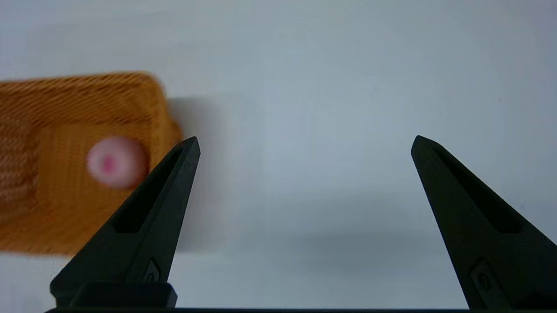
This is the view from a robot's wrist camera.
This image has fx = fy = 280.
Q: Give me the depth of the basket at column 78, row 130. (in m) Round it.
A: 0.42 metres.
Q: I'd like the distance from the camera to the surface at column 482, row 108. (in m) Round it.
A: 0.32 metres.
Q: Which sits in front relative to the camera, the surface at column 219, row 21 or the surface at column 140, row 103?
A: The surface at column 140, row 103.
